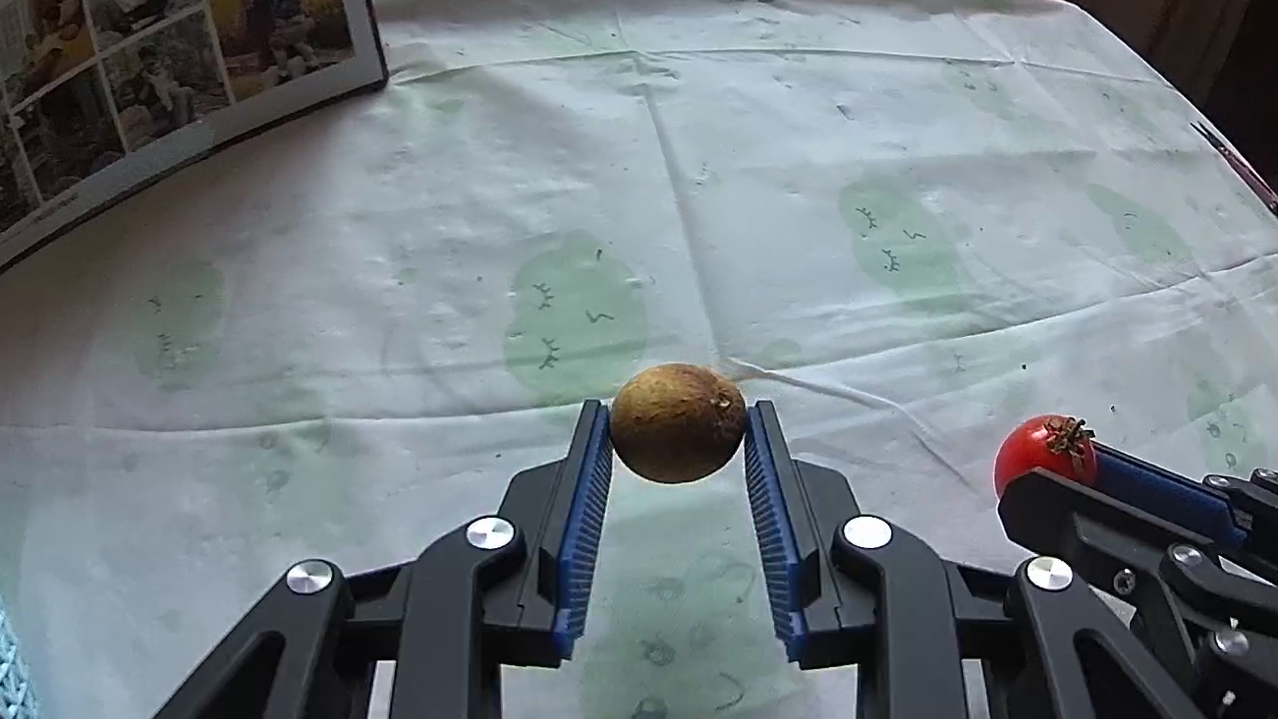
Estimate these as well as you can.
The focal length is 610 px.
If this photo were mirrored left-to-right, would the tomato seen at (1053, 443) appear on the left or right of the kiwi?
Answer: Left
Suppose the kiwi and the tomato seen at (1053, 443) swapped positions. From the camera's view, which side of the tomato seen at (1053, 443) would the kiwi sit on, left or right?
Answer: Right
